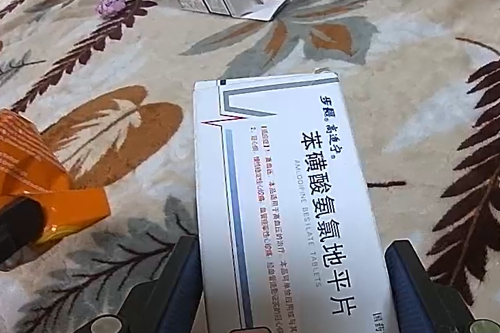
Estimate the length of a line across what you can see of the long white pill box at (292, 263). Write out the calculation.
Actual span ~ 5.0 cm
Endpoints: (204, 287), (380, 240)
Span in pixels = sqrt((380 - 204)**2 + (287 - 240)**2) = 182 px
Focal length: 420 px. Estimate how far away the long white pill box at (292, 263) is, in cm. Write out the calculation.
Depth = focal length * actual span / span in pixels = 420 * 5.0 / 182 = 11.5 cm
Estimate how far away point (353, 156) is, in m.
0.127
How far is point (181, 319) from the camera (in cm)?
9.2
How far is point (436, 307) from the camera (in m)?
0.086
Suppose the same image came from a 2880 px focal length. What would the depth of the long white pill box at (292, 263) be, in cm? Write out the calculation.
Depth = focal length * actual span / span in pixels = 2880 * 5.0 / 182 = 79.1 cm
